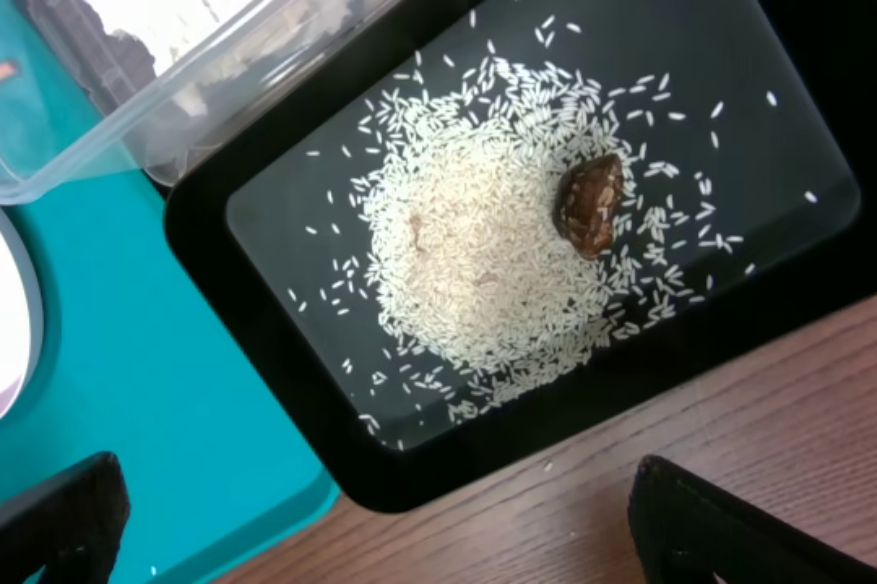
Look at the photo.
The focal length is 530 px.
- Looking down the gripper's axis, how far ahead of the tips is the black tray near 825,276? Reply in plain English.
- Around 5.0 in forward.
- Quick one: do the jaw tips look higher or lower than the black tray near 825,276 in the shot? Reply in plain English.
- The jaw tips are lower in the shot.
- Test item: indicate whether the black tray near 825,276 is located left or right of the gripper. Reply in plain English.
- Confirmed: right.
